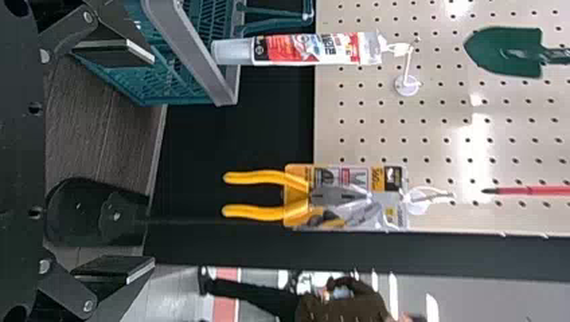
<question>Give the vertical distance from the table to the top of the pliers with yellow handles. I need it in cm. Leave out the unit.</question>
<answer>30.5</answer>
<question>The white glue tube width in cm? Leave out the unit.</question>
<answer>4.0</answer>
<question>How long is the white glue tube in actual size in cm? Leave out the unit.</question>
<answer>22.0</answer>
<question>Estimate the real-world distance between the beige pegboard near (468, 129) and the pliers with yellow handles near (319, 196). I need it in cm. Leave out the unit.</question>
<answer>25.2</answer>
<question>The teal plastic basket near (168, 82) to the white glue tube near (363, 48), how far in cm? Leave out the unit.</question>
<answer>26.0</answer>
